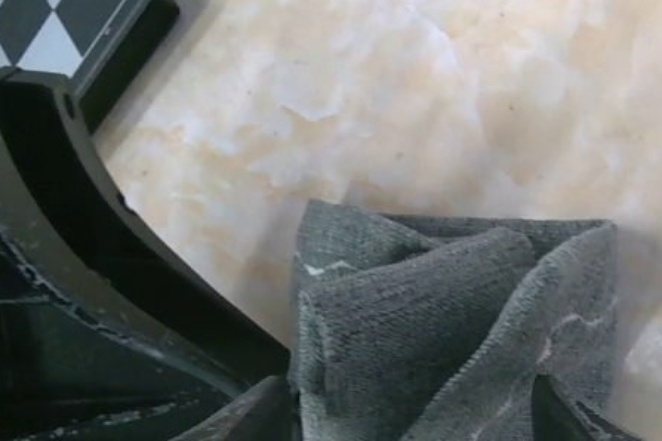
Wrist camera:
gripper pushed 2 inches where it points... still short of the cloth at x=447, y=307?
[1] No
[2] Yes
[1] No

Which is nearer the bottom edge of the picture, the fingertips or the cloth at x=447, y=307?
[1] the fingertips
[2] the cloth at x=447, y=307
[1] the fingertips

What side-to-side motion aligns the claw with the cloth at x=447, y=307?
0.3 inches to the right

